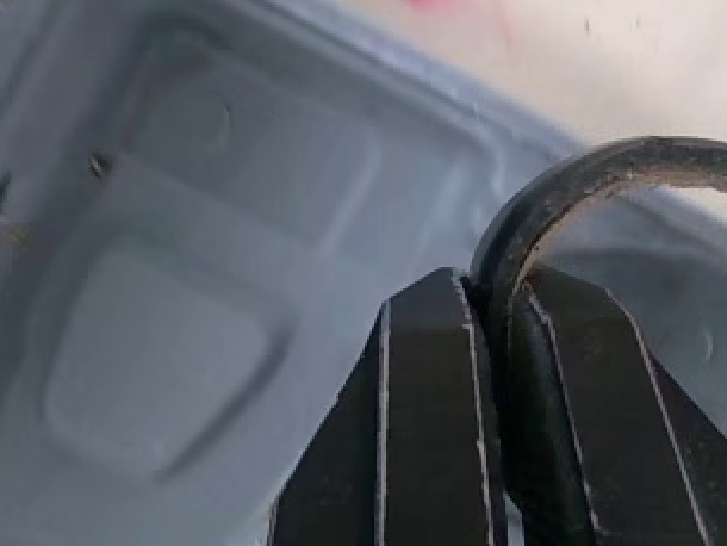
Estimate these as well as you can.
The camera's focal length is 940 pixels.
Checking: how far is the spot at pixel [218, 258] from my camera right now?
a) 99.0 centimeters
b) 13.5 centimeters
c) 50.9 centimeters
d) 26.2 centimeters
b) 13.5 centimeters

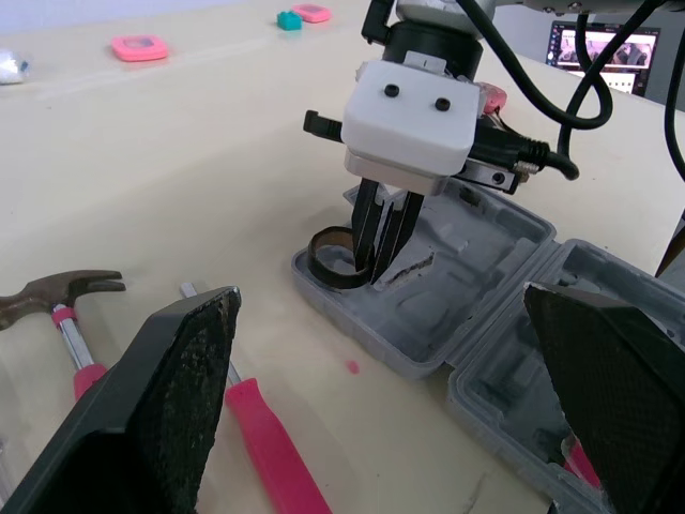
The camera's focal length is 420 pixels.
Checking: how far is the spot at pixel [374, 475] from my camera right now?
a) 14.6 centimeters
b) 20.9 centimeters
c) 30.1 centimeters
b) 20.9 centimeters

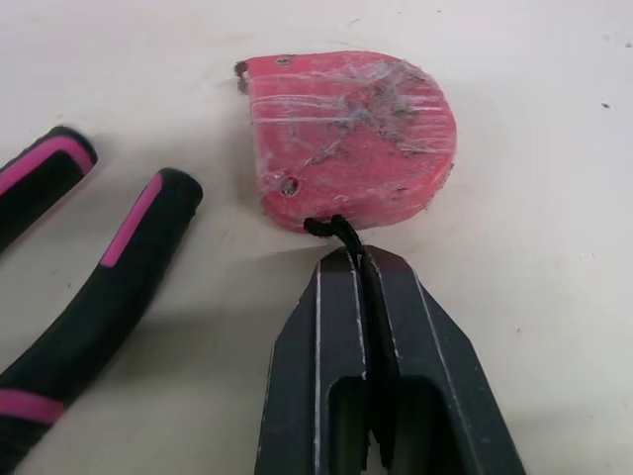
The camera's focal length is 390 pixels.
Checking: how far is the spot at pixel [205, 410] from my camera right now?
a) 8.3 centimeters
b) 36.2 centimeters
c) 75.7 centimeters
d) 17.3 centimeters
a) 8.3 centimeters

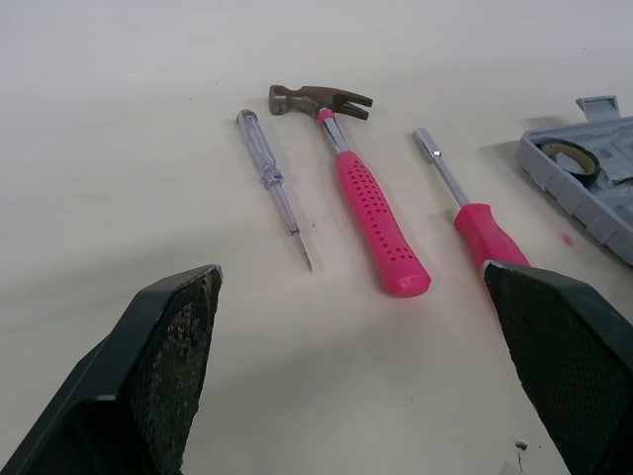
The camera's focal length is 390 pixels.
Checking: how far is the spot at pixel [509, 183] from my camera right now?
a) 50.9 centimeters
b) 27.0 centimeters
b) 27.0 centimeters

